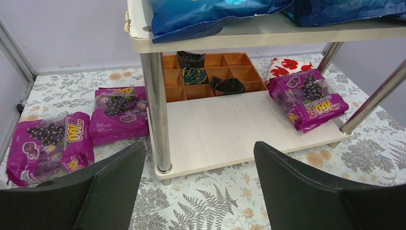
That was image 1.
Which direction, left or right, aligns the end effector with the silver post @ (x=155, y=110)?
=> left
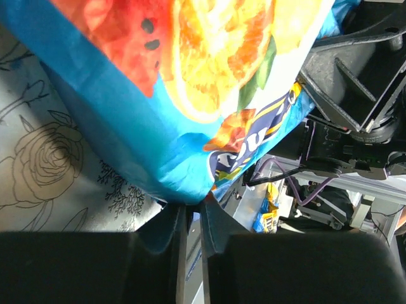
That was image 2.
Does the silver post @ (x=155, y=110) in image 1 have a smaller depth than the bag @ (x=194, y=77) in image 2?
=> no
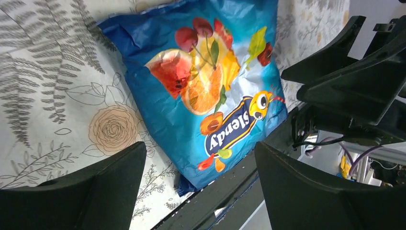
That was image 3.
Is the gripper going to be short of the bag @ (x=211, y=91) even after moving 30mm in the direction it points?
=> yes
